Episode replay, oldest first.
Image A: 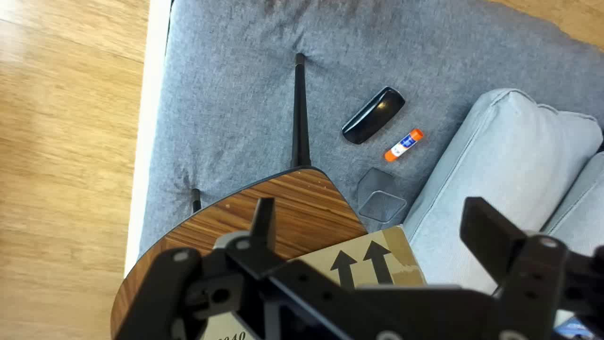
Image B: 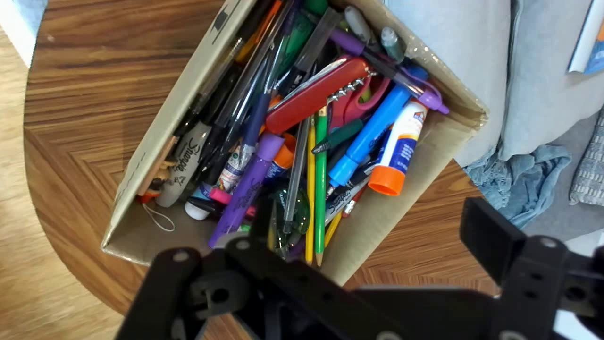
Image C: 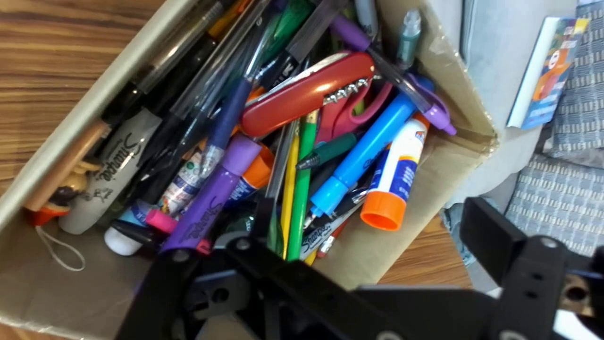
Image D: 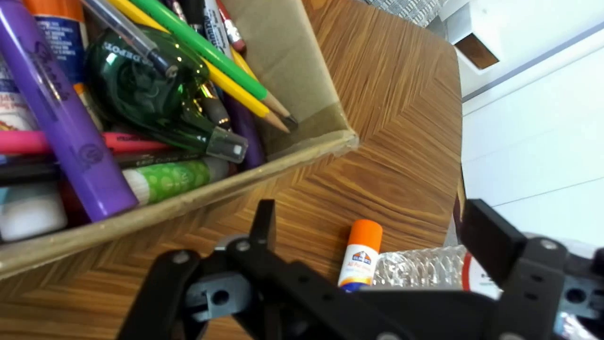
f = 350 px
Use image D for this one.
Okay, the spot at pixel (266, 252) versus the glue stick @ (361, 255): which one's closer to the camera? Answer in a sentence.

The spot at pixel (266, 252) is nearer the lens.

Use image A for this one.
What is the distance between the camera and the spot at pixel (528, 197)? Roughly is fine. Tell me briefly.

Approximately 78 cm.

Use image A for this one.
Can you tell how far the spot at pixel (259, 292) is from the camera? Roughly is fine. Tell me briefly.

Estimated at 10 cm.

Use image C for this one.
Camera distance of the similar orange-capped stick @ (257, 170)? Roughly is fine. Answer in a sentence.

It's 21 cm away.

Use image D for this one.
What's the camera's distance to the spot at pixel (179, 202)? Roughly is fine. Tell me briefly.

12 cm.

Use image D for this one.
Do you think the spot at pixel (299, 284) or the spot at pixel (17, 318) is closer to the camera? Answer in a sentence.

The nearer one is the spot at pixel (299, 284).

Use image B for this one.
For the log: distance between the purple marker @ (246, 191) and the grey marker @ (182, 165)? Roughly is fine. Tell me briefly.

Looks like 5 cm.

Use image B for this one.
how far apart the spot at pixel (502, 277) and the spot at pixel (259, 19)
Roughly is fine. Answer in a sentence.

I get 21 cm.

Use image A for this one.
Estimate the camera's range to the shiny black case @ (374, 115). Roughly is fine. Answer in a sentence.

I'd say 79 cm.

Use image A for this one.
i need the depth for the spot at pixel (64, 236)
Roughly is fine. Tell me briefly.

Looks like 149 cm.

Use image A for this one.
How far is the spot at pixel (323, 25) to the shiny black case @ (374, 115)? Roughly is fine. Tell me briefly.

roughly 22 cm

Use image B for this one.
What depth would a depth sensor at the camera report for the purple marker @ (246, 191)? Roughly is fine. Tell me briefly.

Around 28 cm.

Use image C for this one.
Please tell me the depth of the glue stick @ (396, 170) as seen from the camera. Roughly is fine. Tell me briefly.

Depth: 23 cm.

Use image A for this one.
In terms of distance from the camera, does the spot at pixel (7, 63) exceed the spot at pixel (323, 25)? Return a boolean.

true

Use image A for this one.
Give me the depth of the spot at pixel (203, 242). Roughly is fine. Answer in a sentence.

The spot at pixel (203, 242) sits about 35 cm away.

